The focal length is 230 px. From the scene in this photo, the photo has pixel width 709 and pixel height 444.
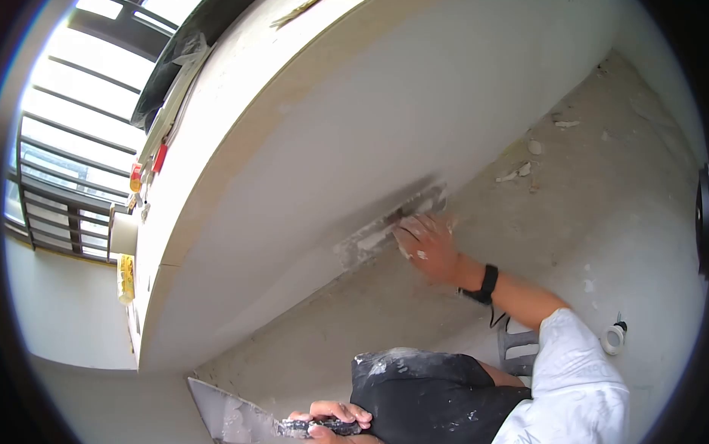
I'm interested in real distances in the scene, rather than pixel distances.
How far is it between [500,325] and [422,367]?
0.343 meters

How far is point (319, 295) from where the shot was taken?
0.739m

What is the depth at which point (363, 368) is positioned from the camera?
0.899ft

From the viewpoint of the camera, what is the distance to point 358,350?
65.3cm

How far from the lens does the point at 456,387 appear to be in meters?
0.210

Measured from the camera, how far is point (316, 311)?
72.8 centimetres

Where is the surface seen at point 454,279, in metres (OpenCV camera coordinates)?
(0.167, 0.097, 0.356)

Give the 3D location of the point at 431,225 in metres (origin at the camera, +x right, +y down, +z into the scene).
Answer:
(0.119, 0.006, 0.347)

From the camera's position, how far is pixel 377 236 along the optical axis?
396 mm

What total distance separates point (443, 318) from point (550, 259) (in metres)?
0.323

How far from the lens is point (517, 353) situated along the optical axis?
14.63 inches

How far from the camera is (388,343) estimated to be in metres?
0.607

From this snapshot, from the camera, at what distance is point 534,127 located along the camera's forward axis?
1.512 feet

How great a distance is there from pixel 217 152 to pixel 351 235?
0.248 meters

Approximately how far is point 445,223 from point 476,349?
0.400m

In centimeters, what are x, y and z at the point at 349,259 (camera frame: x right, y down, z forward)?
(-0.8, 6.4, 39.6)
